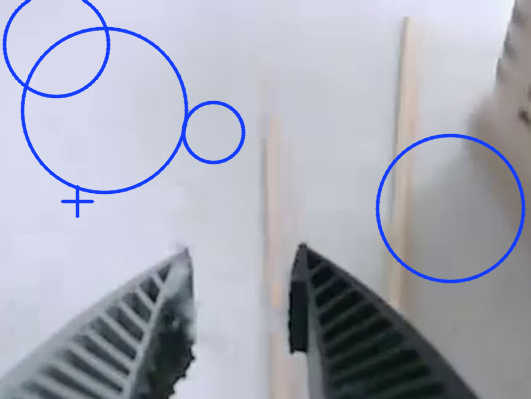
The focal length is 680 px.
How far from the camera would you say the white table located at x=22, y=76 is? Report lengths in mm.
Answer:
308
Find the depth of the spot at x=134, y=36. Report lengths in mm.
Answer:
308
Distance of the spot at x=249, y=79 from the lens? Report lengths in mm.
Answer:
285
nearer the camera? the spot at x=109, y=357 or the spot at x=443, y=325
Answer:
spot at x=109, y=357
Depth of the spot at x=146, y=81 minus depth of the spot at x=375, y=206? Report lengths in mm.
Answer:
41
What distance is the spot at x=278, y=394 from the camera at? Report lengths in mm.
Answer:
236
